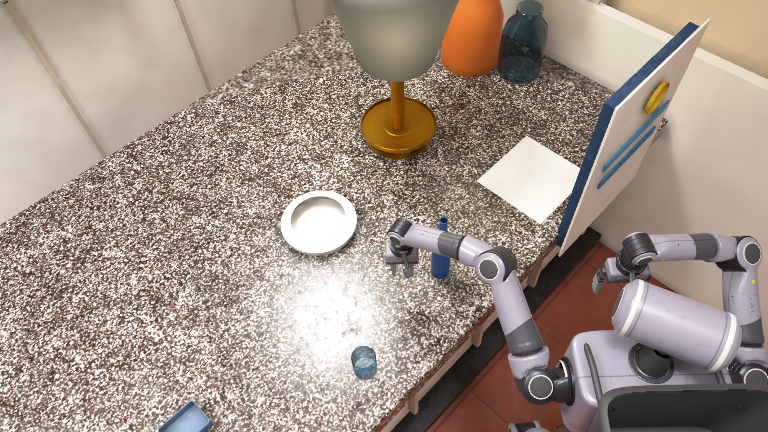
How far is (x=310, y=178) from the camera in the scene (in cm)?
217.7

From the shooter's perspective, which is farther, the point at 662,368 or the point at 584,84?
the point at 584,84

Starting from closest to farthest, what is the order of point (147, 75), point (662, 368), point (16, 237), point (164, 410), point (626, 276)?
point (662, 368)
point (626, 276)
point (164, 410)
point (16, 237)
point (147, 75)

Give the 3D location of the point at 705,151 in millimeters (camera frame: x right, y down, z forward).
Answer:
(1218, -244, 2242)

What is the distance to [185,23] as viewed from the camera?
9.813ft

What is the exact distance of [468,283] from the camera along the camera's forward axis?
1.900 meters

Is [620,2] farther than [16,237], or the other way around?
[620,2]

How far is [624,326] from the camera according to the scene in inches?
50.06

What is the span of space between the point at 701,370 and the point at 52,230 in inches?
80.88

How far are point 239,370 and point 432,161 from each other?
39.49 inches

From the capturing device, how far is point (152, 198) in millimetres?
2151

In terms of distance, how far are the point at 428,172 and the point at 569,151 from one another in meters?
0.535

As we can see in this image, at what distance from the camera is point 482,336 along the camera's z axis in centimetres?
268.7

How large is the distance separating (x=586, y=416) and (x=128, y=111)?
2648mm

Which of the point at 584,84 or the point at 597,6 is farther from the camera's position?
the point at 584,84

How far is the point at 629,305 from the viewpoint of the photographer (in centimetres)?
126.2

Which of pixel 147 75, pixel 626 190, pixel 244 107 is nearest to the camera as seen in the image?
pixel 244 107

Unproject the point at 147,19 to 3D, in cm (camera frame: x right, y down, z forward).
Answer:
(-113.4, -94.2, 283.7)

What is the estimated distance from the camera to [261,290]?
1914mm

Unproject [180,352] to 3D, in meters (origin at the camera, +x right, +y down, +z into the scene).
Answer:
(-0.620, 0.416, 1.801)

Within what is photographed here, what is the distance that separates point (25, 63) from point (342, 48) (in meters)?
1.359

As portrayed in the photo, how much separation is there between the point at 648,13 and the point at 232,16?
2.085m

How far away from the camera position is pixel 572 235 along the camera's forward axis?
1.981m
